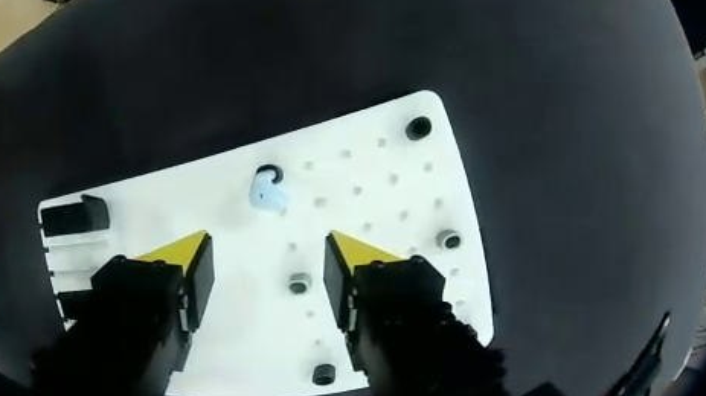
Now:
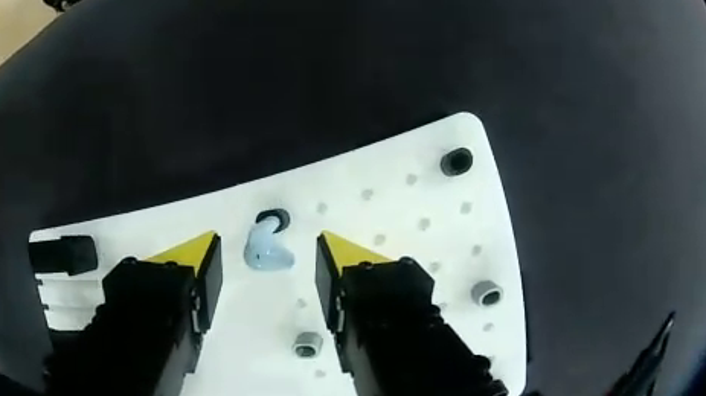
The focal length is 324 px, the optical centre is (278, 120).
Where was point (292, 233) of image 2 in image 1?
[284, 185]
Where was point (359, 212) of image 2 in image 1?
[339, 168]
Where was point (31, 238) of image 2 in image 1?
[40, 206]
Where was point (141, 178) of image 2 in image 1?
[150, 146]
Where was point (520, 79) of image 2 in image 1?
[476, 65]
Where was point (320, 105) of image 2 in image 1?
[307, 83]
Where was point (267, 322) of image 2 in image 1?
[262, 266]
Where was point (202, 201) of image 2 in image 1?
[206, 162]
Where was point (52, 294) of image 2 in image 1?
[59, 260]
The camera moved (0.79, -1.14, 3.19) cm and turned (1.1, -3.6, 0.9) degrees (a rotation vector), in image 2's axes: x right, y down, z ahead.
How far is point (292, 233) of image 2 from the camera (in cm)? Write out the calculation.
Same point in image 1: (284, 185)
Lens distortion: small
Without the rotation = (284, 185) rotated by (-1.1, 3.6, -0.9) degrees = (306, 191)
Shift in y = 191 − 233 = -42 px
Pixels from centre = 191 − 120 = 71 px
Depth = (focal length × move down − pixels from centre × move ahead) / shift = (324 × (-1.14) − 71 × 3.19) / (-42) = (-369.36 − 226.49) / (-42) = -595.85 / (-42) = 14.2 cm
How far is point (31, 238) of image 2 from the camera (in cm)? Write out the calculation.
Same point in image 1: (40, 206)
Lens distortion: too large to triangulate
Estimated depth ≈ 17.9 cm
